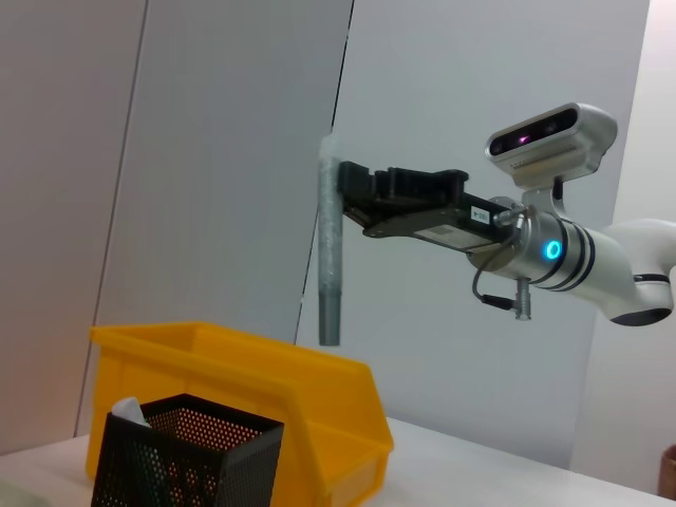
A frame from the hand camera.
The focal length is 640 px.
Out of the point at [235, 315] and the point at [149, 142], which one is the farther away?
the point at [235, 315]
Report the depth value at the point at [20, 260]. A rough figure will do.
approx. 52 cm
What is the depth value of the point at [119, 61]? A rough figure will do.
approx. 58 cm
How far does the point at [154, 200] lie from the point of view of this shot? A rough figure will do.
approx. 65 cm
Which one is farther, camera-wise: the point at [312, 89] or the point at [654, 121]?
the point at [654, 121]
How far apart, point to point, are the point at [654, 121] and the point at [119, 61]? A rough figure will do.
approx. 198 cm
